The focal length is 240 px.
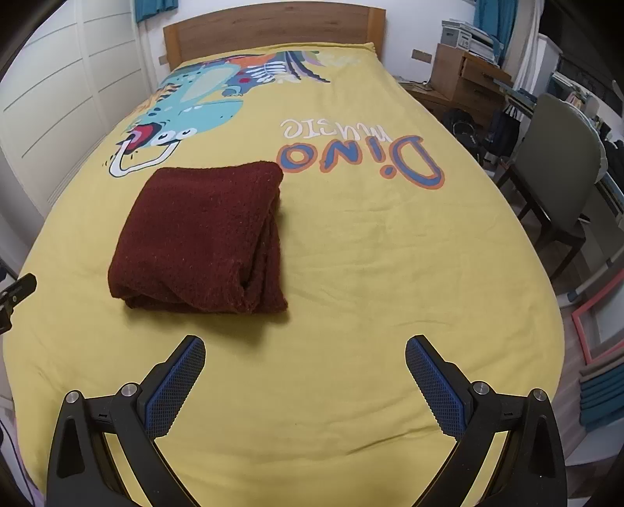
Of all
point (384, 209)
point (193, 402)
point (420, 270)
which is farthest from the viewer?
point (384, 209)

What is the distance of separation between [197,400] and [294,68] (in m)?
1.352

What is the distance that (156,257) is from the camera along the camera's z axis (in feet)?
0.785

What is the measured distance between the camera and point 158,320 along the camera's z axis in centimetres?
27.3

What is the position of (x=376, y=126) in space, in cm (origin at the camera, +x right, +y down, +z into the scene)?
(18.7, -38.4, 55.7)

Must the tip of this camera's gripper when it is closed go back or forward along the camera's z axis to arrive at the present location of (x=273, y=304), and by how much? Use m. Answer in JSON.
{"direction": "forward", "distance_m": 0.138}

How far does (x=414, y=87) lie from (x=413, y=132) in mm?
1144

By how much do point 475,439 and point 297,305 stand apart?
0.835ft

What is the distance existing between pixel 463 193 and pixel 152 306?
592mm

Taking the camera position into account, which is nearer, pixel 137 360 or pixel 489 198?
pixel 137 360

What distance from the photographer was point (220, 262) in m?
0.226

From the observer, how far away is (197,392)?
23.0 centimetres

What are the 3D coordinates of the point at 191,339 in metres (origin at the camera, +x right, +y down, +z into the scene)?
(-0.053, 0.033, 0.098)

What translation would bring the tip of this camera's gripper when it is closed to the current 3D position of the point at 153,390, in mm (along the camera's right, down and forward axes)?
(-54, 6, -67)

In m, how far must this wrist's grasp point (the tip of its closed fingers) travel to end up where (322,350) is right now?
0.144

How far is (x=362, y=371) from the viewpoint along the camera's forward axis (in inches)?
9.71

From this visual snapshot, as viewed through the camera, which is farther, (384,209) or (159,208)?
(384,209)

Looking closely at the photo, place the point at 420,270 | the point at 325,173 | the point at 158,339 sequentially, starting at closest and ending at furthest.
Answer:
the point at 158,339 → the point at 420,270 → the point at 325,173

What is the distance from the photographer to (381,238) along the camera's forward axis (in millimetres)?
339

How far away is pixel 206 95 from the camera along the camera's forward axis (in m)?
0.759

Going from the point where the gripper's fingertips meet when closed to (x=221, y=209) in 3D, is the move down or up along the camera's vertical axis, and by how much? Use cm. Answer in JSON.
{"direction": "up", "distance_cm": 10.4}

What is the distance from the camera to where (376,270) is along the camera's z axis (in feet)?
1.024

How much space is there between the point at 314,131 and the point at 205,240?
41.0 cm

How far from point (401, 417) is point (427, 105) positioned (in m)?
1.742

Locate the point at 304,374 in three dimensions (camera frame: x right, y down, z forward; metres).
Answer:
(-0.003, 0.118, 0.246)

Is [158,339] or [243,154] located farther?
[243,154]

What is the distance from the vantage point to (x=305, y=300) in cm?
29.2
